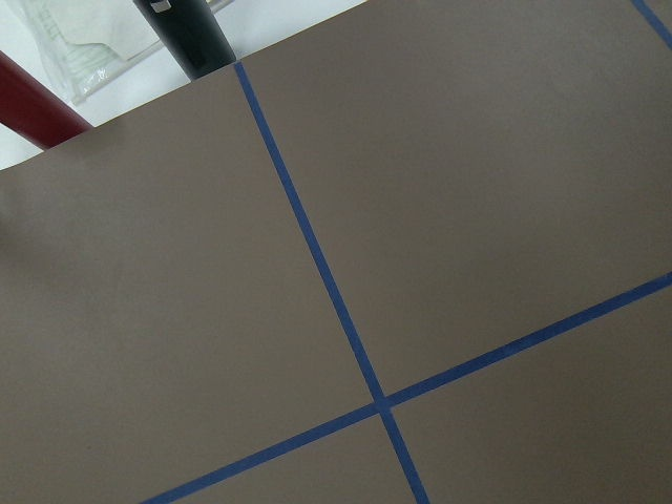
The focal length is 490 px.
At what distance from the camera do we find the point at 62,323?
1.631 feet

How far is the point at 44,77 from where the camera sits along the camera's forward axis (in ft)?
2.386

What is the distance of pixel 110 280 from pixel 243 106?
0.759 ft

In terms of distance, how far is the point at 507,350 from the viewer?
1.392 feet

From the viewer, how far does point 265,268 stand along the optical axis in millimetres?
480

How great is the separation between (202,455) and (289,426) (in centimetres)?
8.4

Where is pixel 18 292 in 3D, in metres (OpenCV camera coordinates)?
(-0.336, 0.040, 0.515)

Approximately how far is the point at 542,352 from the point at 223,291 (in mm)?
298

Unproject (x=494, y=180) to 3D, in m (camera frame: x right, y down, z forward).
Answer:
(0.151, -0.072, 0.467)

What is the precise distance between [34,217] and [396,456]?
0.455 metres

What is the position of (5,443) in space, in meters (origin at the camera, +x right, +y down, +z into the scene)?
(-0.322, 0.184, 0.472)

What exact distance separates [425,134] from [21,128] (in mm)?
454

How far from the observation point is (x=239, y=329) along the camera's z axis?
467mm

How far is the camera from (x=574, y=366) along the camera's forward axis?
412 mm

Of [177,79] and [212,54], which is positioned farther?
[177,79]

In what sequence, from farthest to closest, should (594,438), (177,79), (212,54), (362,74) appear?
(177,79) > (212,54) > (362,74) > (594,438)

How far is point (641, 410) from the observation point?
1.294 feet

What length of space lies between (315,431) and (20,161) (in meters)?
0.555

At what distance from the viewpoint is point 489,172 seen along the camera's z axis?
470 mm

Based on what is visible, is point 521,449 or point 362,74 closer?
point 521,449

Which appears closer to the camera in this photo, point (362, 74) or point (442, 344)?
point (442, 344)

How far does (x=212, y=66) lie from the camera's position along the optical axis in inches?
24.48

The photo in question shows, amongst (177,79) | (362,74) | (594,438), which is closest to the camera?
(594,438)
